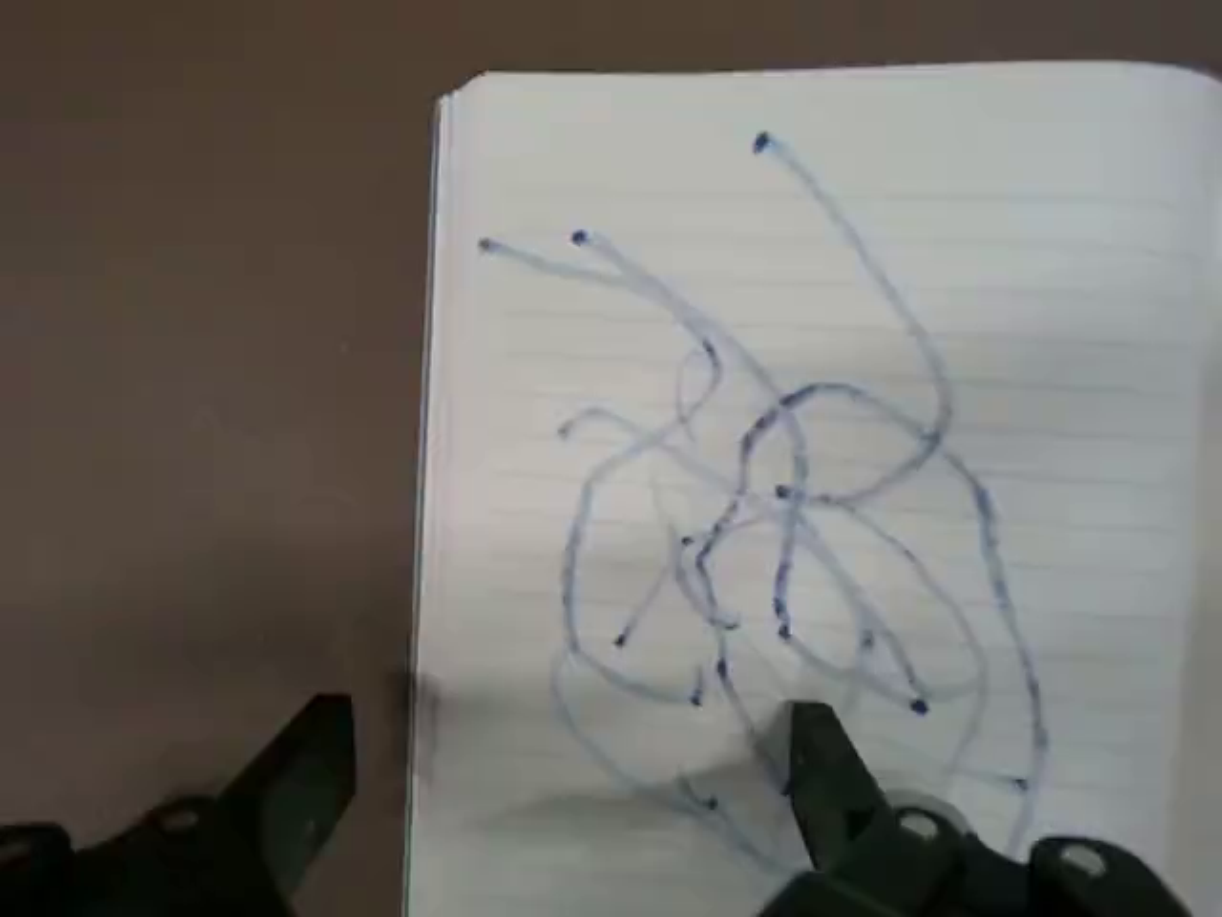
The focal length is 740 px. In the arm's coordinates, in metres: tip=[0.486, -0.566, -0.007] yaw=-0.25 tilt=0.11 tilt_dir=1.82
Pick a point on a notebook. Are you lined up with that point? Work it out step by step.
Notebook: at (816, 363)
Where the gripper would land: (575, 709)
Error right in the image: about 0.047 m
Error up in the image: about 0.071 m
Image right, in the arm's axes = (cos(yaw), sin(yaw)) = (cos(-0.25), sin(-0.25)) = (0.969, -0.247)
Image up, in the arm's axes = (-sin(yaw), cos(yaw)) = (0.247, 0.969)
Move = error right * image right + error up * image up = 0.047 * (0.969, -0.247) + 0.071 * (0.247, 0.969) = (0.063, 0.057) m
Goal = tip + move = (0.486, -0.566) + (0.063, 0.057) = (0.549, -0.509) m
Length of the move = sqrt(0.063^2 + 0.057^2) = 0.085 m
Lined up (within 0.02 m)? 0.085 >= 0.02, so no
